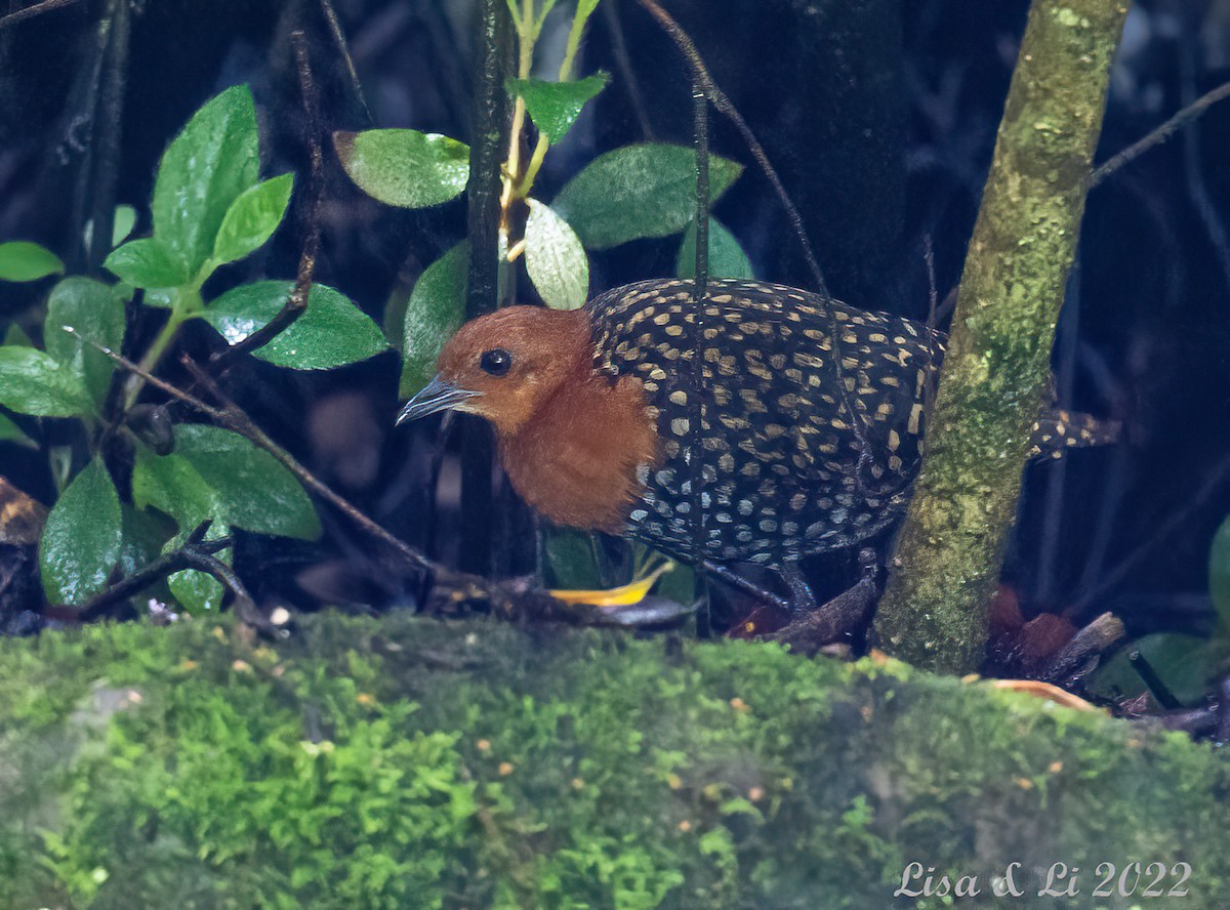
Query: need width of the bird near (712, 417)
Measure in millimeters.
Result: 99 millimeters.
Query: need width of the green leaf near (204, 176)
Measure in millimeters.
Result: 31 millimeters.
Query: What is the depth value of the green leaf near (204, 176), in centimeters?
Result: 57.6 centimeters.
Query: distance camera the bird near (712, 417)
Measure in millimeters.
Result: 570 millimeters.
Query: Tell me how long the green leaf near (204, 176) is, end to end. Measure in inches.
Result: 2.6 inches.
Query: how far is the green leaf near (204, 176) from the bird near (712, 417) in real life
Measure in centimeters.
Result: 19.7 centimeters.
